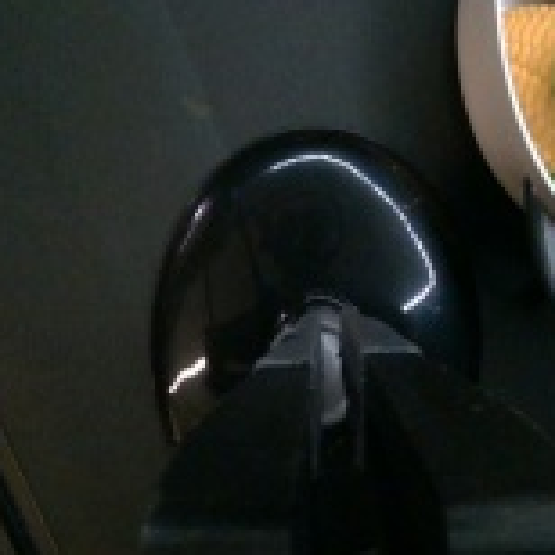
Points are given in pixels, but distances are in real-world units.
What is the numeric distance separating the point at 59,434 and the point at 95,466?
16mm

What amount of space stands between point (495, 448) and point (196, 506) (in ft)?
0.141

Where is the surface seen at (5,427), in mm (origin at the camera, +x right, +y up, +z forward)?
(-100, -41, 213)

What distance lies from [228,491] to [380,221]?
0.402ft

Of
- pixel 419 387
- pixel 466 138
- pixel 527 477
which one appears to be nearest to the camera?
pixel 527 477

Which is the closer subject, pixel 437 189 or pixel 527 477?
pixel 527 477

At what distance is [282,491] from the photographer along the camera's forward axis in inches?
2.99

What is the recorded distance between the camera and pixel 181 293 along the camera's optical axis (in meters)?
0.199

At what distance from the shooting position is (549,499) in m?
0.071

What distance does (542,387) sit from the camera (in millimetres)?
207

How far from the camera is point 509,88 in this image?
147 millimetres

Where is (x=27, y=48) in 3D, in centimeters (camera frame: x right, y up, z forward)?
(-9.1, 6.2, 20.8)

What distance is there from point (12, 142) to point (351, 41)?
126 millimetres

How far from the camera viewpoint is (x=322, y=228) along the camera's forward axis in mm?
188

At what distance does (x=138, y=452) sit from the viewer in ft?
0.696

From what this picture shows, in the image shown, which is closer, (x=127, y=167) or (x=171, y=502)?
(x=171, y=502)

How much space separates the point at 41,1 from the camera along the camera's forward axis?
0.680 feet

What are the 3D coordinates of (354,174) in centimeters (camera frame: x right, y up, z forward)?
(2.6, 2.6, 18.7)

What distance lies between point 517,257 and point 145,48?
5.81 inches

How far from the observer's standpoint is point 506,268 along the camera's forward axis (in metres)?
0.206

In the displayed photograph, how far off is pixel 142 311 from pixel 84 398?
0.032m

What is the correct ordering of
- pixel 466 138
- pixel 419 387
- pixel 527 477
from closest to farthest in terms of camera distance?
pixel 527 477 < pixel 419 387 < pixel 466 138

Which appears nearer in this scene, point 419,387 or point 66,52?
point 419,387
